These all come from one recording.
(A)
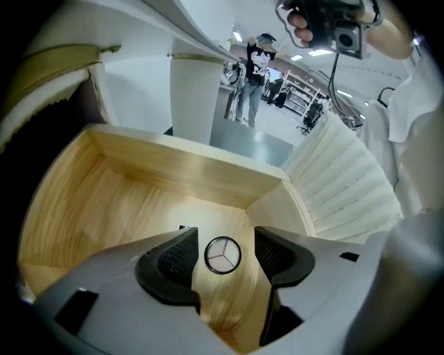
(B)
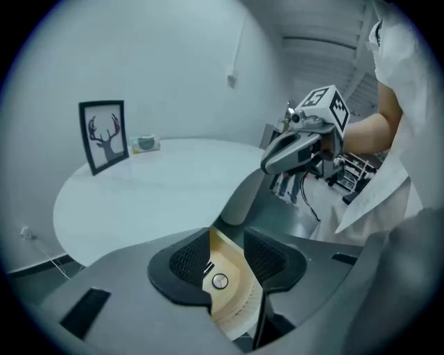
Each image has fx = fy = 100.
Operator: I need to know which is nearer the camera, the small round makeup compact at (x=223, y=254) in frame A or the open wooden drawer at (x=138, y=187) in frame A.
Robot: the small round makeup compact
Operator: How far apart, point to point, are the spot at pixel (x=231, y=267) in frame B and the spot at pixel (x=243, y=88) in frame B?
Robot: roughly 51.4in
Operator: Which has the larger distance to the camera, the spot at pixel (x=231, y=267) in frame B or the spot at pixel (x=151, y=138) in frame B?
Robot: the spot at pixel (x=151, y=138) in frame B
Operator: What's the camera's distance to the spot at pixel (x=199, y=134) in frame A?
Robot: roughly 25.6in
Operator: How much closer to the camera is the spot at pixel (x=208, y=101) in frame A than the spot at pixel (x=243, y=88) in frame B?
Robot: 12.9in
